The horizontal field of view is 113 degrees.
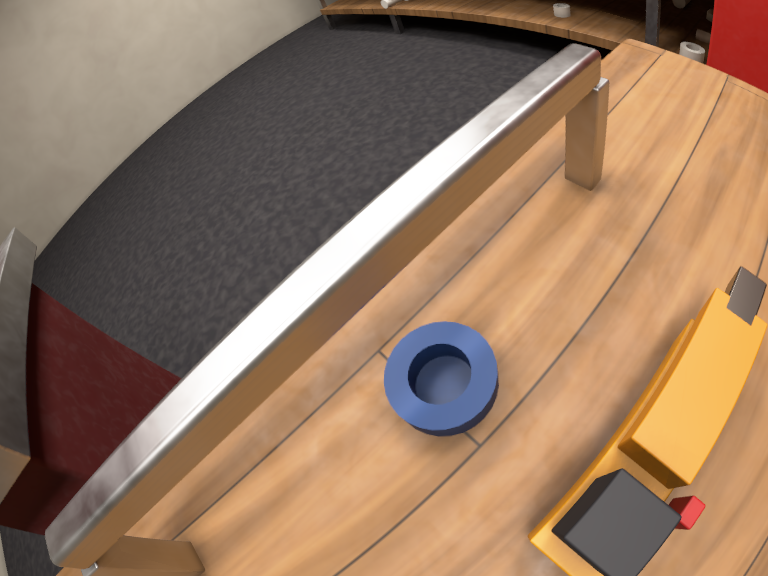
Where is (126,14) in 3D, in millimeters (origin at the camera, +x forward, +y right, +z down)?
(2428, -2404, -2553)

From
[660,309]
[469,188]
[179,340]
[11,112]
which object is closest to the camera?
[469,188]

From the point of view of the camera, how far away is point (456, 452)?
312 millimetres

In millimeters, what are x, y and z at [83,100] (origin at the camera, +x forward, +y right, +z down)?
(2619, -2859, -1784)

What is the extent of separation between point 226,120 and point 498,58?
2.050m

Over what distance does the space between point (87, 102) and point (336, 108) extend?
2676 millimetres

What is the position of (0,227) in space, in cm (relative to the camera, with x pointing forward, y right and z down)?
(254.2, -389.0, -61.4)

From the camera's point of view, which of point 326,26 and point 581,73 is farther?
point 326,26

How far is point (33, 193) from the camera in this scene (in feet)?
8.798

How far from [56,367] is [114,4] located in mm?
3754

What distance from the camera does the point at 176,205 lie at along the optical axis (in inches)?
87.07

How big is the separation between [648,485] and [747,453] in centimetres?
13.3

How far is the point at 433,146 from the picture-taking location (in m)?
1.696

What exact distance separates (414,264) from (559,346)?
182 millimetres

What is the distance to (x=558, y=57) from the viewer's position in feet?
0.910

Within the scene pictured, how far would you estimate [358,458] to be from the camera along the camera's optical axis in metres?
0.335

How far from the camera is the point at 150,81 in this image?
9.802 feet

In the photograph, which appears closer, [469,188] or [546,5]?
[469,188]

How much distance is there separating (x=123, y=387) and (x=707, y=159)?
3.846 feet

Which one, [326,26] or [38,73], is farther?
[326,26]

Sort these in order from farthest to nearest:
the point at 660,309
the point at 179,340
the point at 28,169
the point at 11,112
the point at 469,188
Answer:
1. the point at 28,169
2. the point at 11,112
3. the point at 179,340
4. the point at 660,309
5. the point at 469,188

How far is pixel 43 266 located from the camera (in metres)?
2.762

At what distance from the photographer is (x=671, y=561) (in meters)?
0.196
